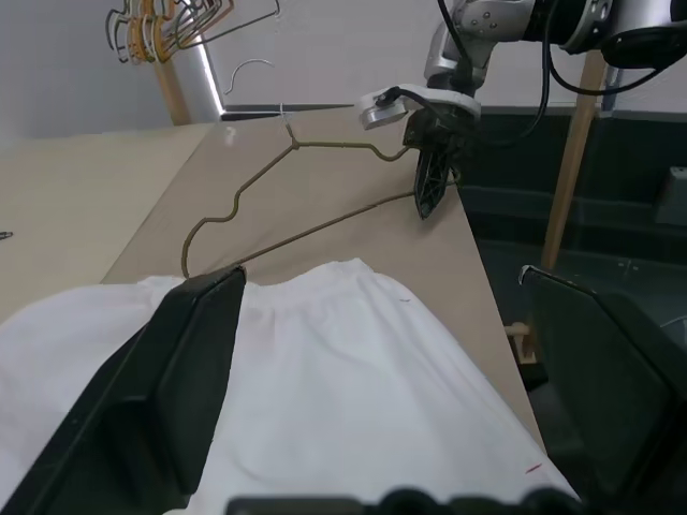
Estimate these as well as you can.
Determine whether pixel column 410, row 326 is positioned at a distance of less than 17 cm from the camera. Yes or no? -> No.
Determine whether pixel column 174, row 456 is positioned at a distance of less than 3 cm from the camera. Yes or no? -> No.
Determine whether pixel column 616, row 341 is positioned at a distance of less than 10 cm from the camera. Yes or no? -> Yes.
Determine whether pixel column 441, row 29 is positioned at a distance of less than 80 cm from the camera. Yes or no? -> Yes.
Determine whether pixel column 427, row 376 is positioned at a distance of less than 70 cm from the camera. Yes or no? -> Yes.
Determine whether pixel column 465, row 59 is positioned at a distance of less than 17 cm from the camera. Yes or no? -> No.
